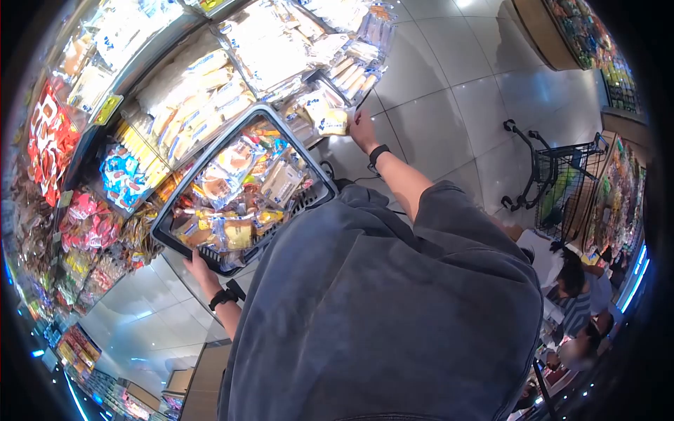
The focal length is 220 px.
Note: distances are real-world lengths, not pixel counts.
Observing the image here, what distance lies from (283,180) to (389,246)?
1.183 ft

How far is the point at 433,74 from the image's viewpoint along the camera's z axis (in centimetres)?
121.5

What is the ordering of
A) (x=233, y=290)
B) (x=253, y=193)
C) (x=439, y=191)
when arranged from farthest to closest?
(x=253, y=193) → (x=233, y=290) → (x=439, y=191)

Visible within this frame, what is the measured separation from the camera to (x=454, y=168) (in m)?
1.397

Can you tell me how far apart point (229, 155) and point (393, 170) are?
392 millimetres

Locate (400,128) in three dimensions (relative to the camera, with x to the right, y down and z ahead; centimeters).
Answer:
(47.1, -55.4, 131.7)

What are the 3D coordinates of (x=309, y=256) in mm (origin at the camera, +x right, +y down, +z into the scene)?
(-32, 69, 320)

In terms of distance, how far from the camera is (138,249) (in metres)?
0.660

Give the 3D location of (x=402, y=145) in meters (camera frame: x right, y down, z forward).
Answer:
(0.482, -0.440, 1.348)

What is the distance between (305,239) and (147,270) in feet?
6.539

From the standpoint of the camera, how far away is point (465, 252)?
179mm

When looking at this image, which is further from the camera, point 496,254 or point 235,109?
point 235,109

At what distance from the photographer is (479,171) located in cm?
153.7

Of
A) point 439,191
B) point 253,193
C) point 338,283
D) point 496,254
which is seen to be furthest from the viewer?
point 253,193

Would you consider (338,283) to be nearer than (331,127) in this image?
Yes

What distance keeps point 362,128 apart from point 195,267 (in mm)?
604

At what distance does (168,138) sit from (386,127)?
4.204ft

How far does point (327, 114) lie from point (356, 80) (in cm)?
15.5

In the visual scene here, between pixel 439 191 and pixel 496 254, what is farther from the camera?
pixel 439 191

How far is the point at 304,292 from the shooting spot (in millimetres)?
275

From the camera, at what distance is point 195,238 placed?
560 millimetres

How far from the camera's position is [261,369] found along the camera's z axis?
19.1cm

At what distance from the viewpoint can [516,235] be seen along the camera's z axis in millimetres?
1042
